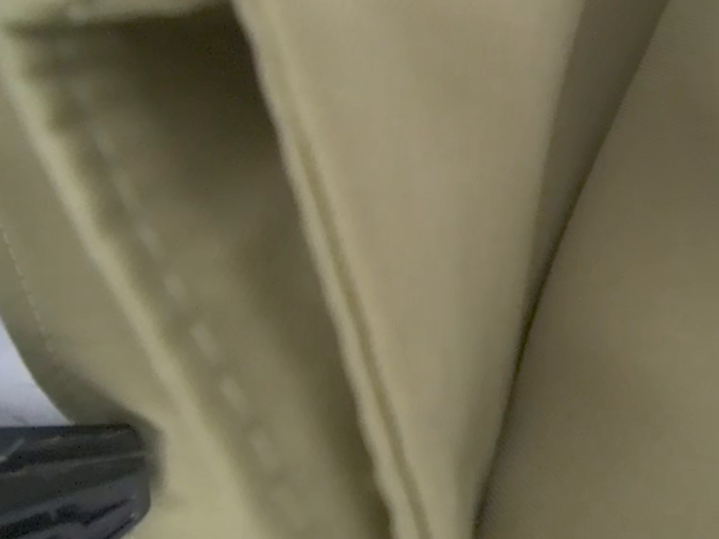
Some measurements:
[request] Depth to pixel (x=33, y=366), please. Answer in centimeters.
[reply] about 15.0cm
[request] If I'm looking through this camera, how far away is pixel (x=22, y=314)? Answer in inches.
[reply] about 5.8in
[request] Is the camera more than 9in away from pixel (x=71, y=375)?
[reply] no
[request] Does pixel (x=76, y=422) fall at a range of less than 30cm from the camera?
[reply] yes
